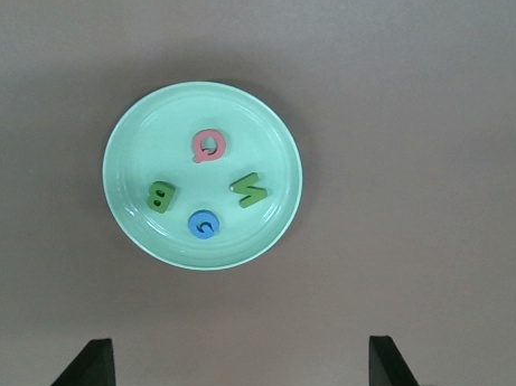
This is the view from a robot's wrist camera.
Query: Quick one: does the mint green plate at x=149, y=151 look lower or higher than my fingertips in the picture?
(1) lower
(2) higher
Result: (2) higher
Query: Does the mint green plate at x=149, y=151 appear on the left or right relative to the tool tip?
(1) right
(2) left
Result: (2) left
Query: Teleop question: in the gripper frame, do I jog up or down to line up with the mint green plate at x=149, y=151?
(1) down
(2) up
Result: (2) up
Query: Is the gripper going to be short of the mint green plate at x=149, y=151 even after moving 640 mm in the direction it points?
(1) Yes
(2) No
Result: (2) No
